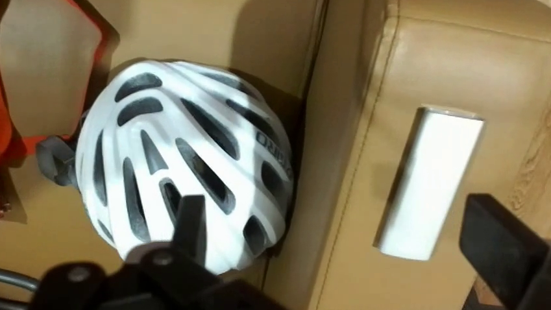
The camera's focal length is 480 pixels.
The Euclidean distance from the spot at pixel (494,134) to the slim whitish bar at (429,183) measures 44 millimeters.
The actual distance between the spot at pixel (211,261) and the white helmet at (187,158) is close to 108 millimeters.
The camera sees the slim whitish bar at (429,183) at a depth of 276 millimeters.
